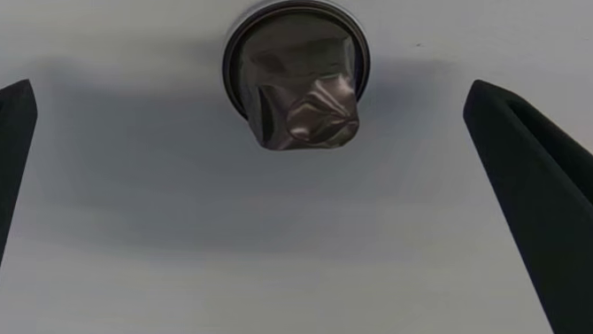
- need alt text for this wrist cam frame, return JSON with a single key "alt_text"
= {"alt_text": "A crumpled dark brown coffee capsule on a pale surface between two black gripper fingers"}
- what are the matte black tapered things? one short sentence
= They're the gripper's fingers.
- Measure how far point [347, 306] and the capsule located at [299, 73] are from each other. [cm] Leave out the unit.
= 9.1
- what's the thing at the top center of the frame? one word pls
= Capsule
